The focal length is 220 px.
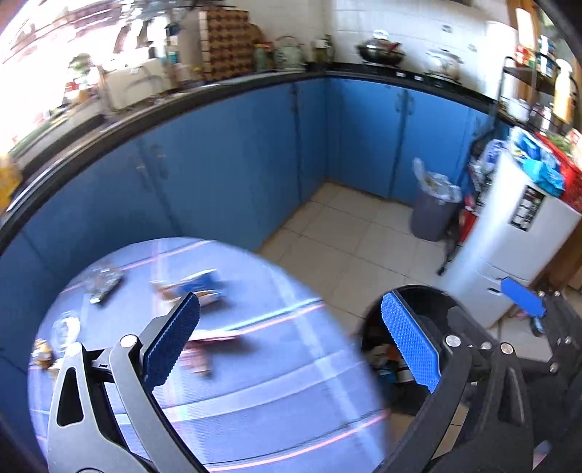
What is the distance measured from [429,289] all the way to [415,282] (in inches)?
27.93

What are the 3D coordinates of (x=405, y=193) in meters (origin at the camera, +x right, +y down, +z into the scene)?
(0.722, -0.257, 1.260)

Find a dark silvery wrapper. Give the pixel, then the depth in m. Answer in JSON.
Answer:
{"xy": [103, 282], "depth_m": 0.267}

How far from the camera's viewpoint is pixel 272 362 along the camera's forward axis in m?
0.206

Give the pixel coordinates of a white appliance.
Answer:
(510, 235)

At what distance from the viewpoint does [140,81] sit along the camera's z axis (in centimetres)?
62.5

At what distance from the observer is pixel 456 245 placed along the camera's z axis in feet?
2.610

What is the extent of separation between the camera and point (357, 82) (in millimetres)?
978

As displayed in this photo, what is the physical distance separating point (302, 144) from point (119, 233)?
0.935m

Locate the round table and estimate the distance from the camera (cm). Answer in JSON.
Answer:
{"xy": [254, 401], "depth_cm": 17.5}

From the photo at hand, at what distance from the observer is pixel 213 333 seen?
0.230m

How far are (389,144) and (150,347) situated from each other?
134.4 centimetres

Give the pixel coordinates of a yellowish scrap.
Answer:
(42, 352)

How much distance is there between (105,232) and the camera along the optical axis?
41.9 centimetres

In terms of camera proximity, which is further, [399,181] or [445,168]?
[399,181]

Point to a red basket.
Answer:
(570,178)

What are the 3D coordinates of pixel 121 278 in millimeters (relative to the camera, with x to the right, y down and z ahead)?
(-276, 73, 287)

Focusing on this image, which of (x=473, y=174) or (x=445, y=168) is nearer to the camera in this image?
(x=473, y=174)

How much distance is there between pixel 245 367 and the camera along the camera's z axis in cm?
20.2

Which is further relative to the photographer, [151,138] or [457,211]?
[457,211]

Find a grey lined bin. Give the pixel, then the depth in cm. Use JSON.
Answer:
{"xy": [432, 215], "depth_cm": 98.6}

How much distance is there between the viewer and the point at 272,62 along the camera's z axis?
1.194 meters

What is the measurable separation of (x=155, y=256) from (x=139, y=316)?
0.358 feet
